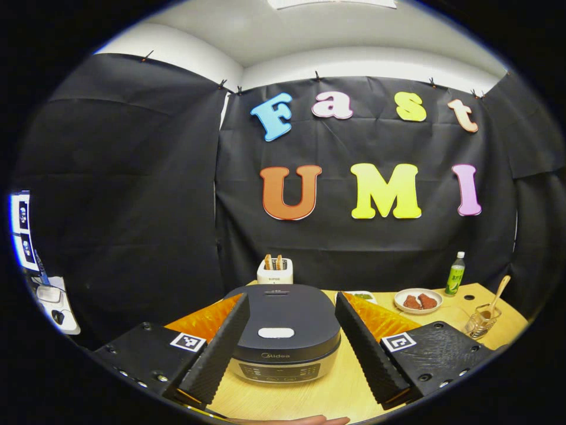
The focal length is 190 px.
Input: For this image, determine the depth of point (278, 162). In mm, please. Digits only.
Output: 965
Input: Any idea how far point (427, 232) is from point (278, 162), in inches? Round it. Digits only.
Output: 34
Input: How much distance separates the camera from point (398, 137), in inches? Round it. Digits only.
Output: 30
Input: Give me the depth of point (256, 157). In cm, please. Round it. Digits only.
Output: 100
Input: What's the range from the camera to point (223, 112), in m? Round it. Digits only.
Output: 1.04
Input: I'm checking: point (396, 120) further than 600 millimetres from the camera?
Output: Yes
